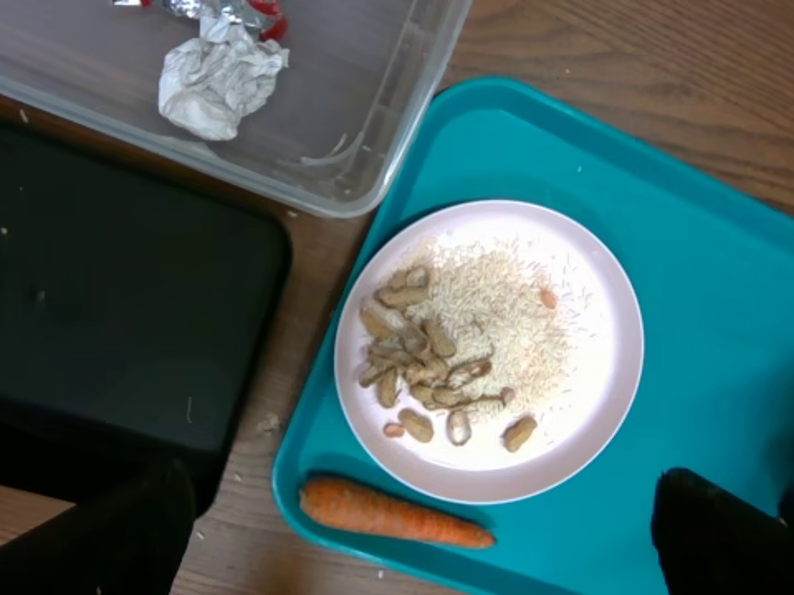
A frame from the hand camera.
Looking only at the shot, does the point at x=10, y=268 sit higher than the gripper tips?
Yes

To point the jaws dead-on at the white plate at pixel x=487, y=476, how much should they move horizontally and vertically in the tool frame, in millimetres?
Right 40 millimetres, then down 181 millimetres

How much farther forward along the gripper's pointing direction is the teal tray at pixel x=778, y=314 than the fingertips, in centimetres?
24.5 centimetres

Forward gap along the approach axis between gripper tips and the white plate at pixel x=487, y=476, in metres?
0.187 metres

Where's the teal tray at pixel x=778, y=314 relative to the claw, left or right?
Right

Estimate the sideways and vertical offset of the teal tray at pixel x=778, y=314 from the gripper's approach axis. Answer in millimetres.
Right 236 millimetres, then down 94 millimetres

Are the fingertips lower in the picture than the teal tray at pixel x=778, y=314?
Yes

